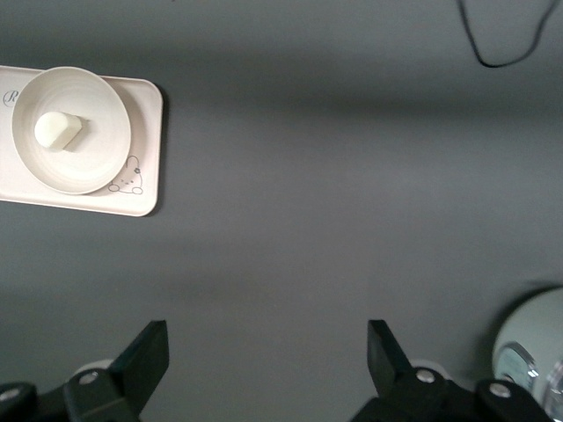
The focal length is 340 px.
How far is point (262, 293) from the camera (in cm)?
58.3
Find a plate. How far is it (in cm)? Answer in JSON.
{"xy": [89, 163], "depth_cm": 57.2}
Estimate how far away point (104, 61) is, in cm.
55.3
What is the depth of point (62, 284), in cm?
60.5
